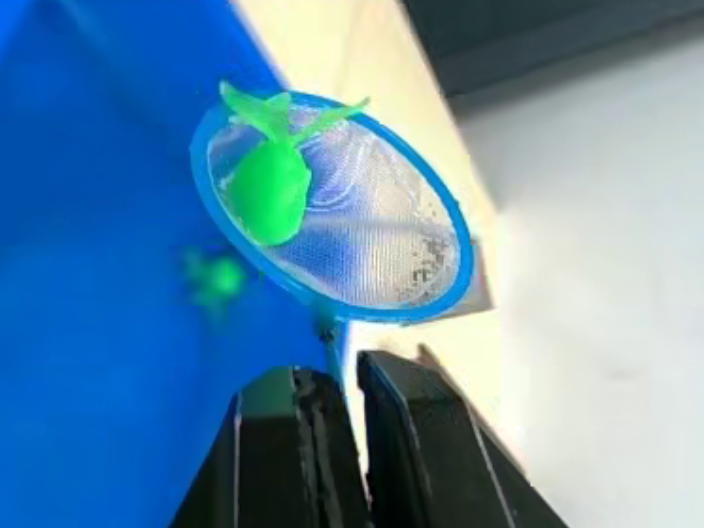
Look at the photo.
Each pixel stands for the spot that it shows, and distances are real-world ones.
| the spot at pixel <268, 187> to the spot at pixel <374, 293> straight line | 3.6 centimetres. |
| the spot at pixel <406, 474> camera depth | 6.7 centimetres. |
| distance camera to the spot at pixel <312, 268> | 17.6 centimetres. |
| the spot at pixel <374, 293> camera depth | 17.7 centimetres. |
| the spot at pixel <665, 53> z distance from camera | 96.2 centimetres. |
